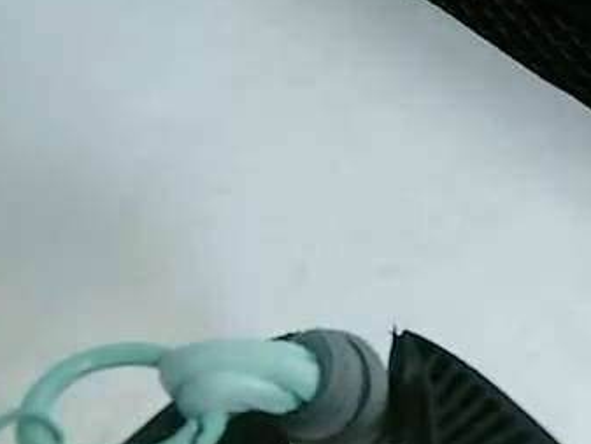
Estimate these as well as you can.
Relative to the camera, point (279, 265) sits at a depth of 12.4 inches.
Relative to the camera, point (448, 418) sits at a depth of 4.3 inches.
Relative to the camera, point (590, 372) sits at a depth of 12.3 inches.
